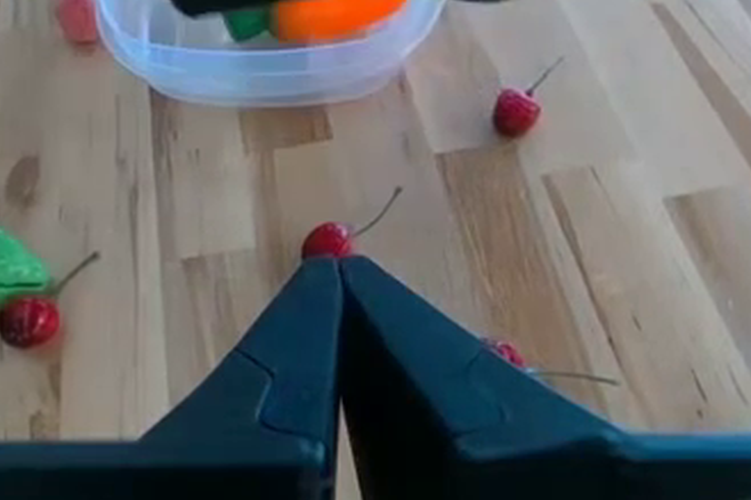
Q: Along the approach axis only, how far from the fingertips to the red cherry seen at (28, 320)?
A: 174 mm
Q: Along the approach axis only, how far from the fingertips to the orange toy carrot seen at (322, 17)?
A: 271 mm
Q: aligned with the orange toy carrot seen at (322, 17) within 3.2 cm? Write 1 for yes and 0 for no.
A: 1
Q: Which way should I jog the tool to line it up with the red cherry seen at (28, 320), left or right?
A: Left
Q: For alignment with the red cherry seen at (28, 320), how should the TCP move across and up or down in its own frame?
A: Left 112 mm; down 116 mm
